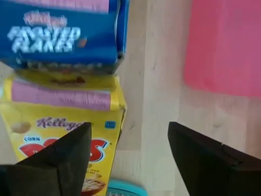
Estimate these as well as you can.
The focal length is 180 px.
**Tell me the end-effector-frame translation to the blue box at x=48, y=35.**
From the current fingertip position, the blue box at x=48, y=35 is reached by moving 4.1 centimetres to the left, 5.4 centimetres up and 0.8 centimetres back.

